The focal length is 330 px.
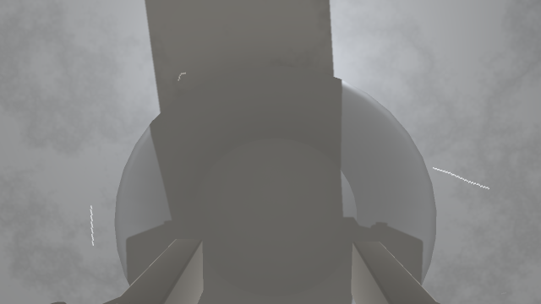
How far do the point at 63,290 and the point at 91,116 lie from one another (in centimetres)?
9.1

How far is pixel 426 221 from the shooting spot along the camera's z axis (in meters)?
0.15

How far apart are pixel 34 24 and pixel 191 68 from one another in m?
0.07

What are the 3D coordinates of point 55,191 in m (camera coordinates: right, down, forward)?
(-0.106, 0.019, 0.165)

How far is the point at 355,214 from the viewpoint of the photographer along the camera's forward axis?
0.530 ft

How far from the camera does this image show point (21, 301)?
17.2 centimetres

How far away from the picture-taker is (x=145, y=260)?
153 millimetres

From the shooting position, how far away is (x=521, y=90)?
15.8 cm

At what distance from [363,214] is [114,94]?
132 millimetres

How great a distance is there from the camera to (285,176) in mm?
159

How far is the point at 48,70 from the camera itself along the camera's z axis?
15.7 cm

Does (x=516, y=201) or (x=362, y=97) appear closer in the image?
(x=362, y=97)

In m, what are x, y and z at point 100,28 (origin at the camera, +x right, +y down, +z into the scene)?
(-0.079, -0.057, 0.155)

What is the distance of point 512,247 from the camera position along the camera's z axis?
0.550 feet

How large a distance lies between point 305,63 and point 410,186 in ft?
0.24

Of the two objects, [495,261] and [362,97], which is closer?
[362,97]
